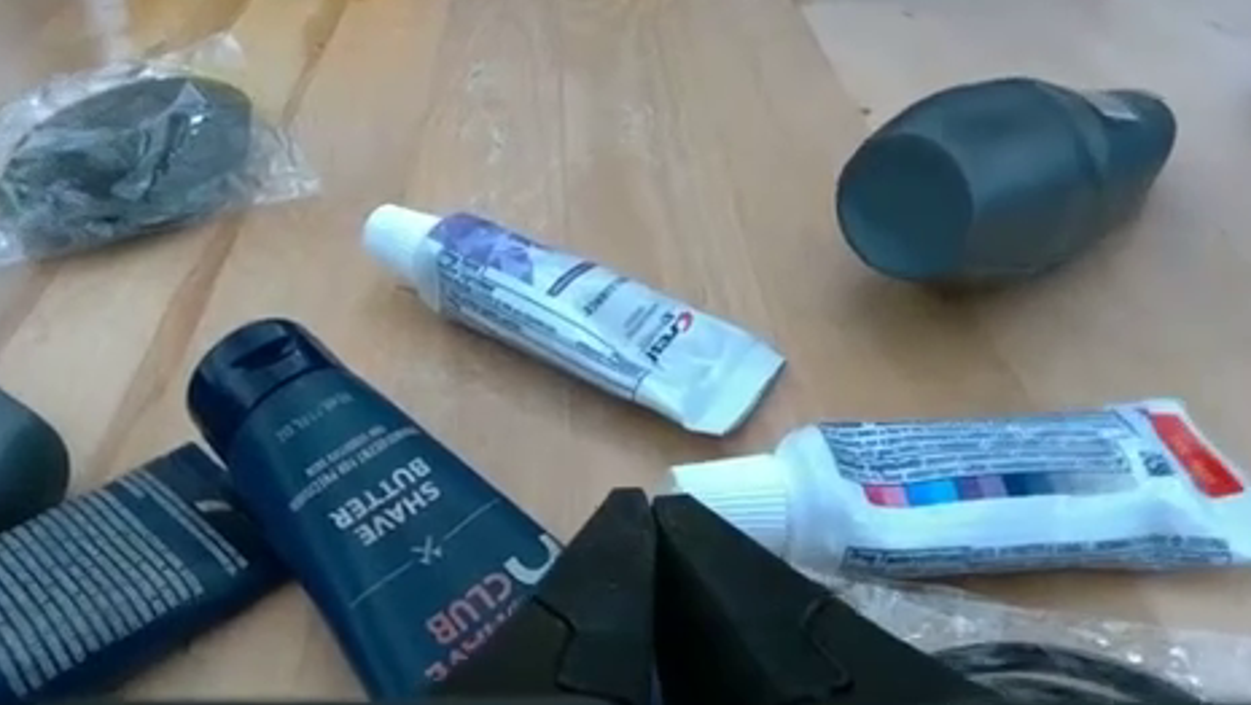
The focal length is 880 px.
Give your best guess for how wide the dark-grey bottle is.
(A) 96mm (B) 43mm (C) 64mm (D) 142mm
B
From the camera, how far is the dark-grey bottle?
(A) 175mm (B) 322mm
A
